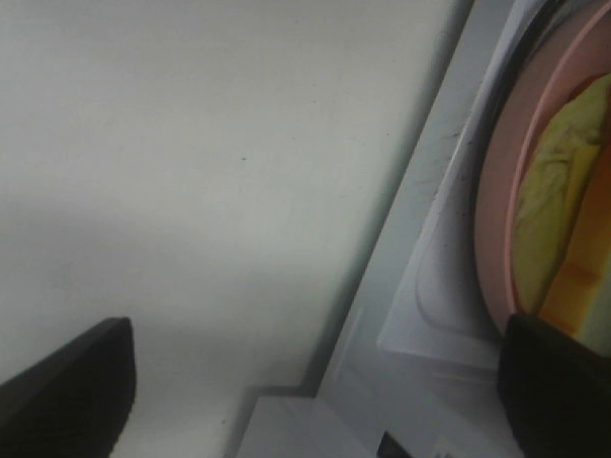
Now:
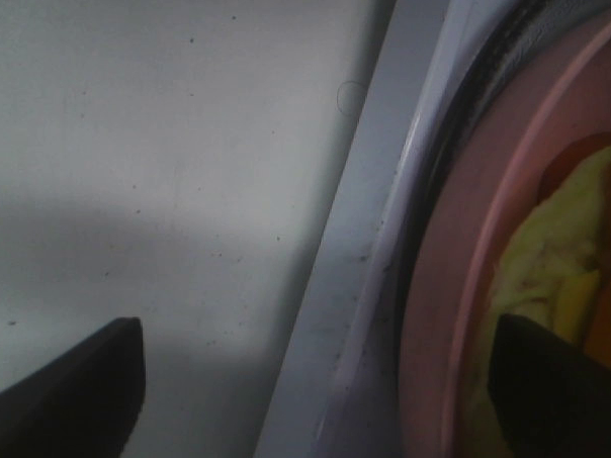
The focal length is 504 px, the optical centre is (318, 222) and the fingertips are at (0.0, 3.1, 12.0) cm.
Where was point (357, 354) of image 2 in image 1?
[447, 193]
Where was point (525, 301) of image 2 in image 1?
[554, 161]
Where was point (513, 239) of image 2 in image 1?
[551, 121]
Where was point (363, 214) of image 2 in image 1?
[457, 109]
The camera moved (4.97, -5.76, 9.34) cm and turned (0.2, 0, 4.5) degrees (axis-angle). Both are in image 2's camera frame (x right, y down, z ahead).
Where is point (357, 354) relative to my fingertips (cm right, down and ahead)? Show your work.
Match in image 1: (447, 193)
Lens distortion: small
Corrected for the turn = (447, 193) rotated by (-0.2, 0, -4.5) degrees = (444, 185)
Shift in y = 185 - 354 = -169 px
Pixels from centre = 185 - 222 = -37 px
Depth = (focal length * move down - pixels from centre * move ahead) / shift = (504 * (-5.76) - (-37) * 9.34) / (-169) = (-2903.04 - (-345.58)) / (-169) = -2557.46 / (-169) = 15.1 cm
Right of the camera = (x - centre x) * depth / focal length = (357 - 318) * 15.1 / 504 = 1.2 cm
Down from the camera = (y - centre y) * depth / focal length = (354 - 222) * 15.1 / 504 = 4.0 cm
Offset = (right, down, depth) - fingertips = (1.2, 4.0, 15.1) - (0.0, 3.1, 12.0) = (1.2, 0.9, 3.1) cm
Would closing now pinch that exact spot? no
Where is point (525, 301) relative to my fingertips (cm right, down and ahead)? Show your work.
Match in image 1: (554, 161)
Lens distortion: small
Corrected for the turn = (554, 161) rotated by (-0.2, 0, -4.5) degrees = (548, 144)
Shift in y = 144 - 301 = -157 px
Pixels from centre = 144 - 222 = -78 px
Depth = (focal length * move down - pixels from centre * move ahead) / shift = (504 * (-5.76) - (-78) * 9.34) / (-157) = (-2903.04 - (-728.52)) / (-157) = -2174.52 / (-157) = 13.9 cm
Right of the camera = (x - centre x) * depth / focal length = (525 - 318) * 13.9 / 504 = 5.7 cm
Down from the camera = (y - centre y) * depth / focal length = (301 - 222) * 13.9 / 504 = 2.2 cm
Offset = (right, down, depth) - fingertips = (5.7, 2.2, 13.9) - (0.0, 3.1, 12.0) = (5.7, -0.9, 1.9) cm
Would closing now pinch that exact spot? no
